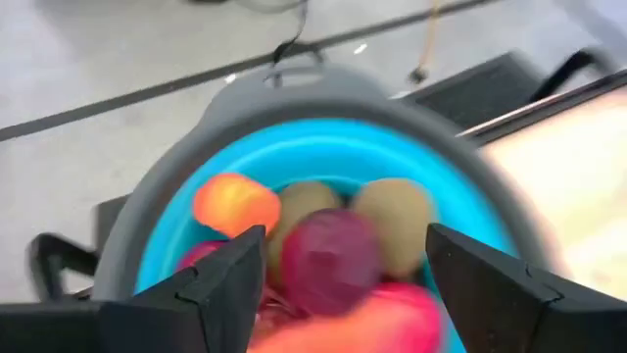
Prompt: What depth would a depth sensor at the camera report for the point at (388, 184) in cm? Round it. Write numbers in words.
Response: seventeen centimetres

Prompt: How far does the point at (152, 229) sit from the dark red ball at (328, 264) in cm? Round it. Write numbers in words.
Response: nine centimetres

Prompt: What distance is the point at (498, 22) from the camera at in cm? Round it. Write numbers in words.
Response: one hundred ninety-one centimetres

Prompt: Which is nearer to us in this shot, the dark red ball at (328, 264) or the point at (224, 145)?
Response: the dark red ball at (328, 264)

